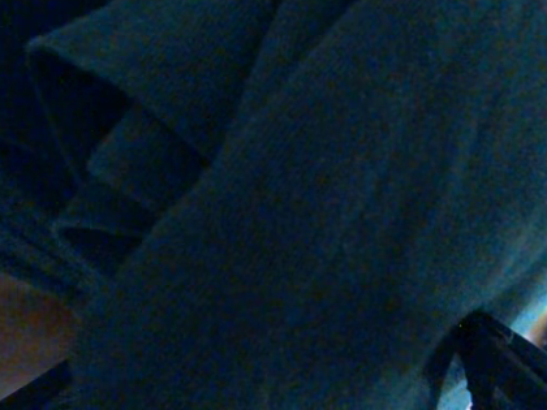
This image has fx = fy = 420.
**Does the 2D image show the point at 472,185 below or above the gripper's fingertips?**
above

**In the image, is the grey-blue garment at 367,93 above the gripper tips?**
yes

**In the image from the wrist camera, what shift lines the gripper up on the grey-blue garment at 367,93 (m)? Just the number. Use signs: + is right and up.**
[0.010, 0.056]

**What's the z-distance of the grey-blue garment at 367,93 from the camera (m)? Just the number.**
0.066

